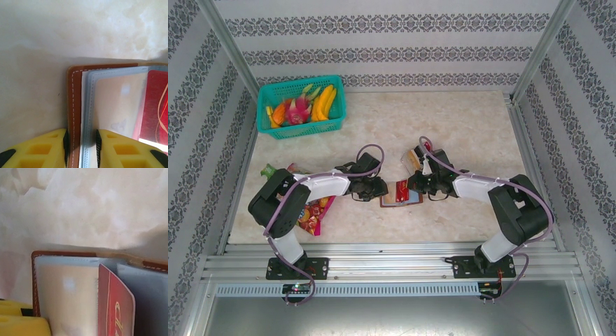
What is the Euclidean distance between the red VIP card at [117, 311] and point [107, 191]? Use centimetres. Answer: Around 5.9 centimeters
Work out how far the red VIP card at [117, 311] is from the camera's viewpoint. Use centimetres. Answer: Around 11.2 centimeters
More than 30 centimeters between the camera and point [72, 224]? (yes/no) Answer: No
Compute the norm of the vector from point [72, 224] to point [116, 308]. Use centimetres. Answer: Around 6.2 centimeters
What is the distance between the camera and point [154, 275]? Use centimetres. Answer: Around 10.5 centimeters
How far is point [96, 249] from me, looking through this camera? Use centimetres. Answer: Around 14.2 centimeters
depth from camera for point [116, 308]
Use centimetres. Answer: Around 11.3 centimeters
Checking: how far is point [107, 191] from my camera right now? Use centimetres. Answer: Around 13.1 centimeters
